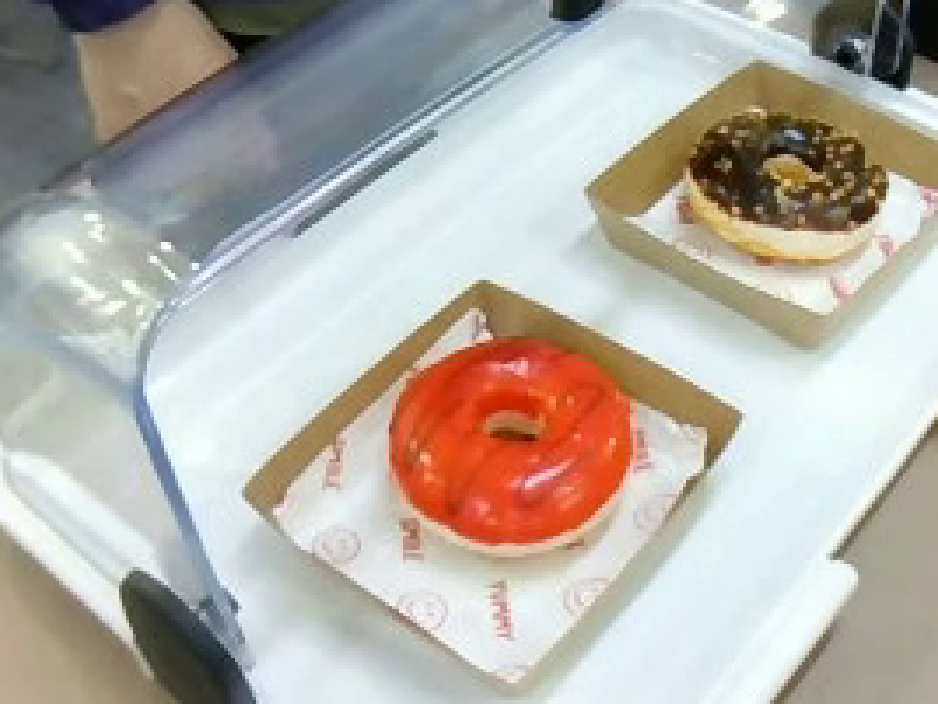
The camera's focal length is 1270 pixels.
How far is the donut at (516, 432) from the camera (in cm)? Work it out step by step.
Physical size ≈ 8.8 cm
Edge pixels: (390, 448), (631, 448)
Size in pixels = 631 − 390 = 241 px
Depth = focal length × physical size / size in pixels = 1270 × 8.8 / 241 = 46.4 cm
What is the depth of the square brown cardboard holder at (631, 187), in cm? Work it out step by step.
Physical size ≈ 13.5 cm
Edge pixels: (659, 130), (912, 265)
Size in pixels = √((912 − 659)² + (265 − 130)²) = 287 px
Depth = focal length × physical size / size in pixels = 1270 × 13.5 / 287 = 59.7 cm
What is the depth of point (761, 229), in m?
0.552
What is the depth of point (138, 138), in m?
0.373
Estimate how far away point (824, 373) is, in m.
0.532
